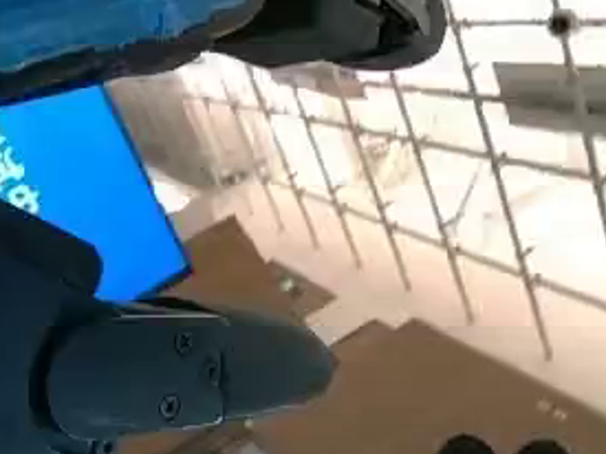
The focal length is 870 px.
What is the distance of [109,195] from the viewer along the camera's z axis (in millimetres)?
1177

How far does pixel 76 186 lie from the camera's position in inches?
44.85

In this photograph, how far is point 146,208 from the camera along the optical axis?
1224 millimetres

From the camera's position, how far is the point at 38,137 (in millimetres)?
1096
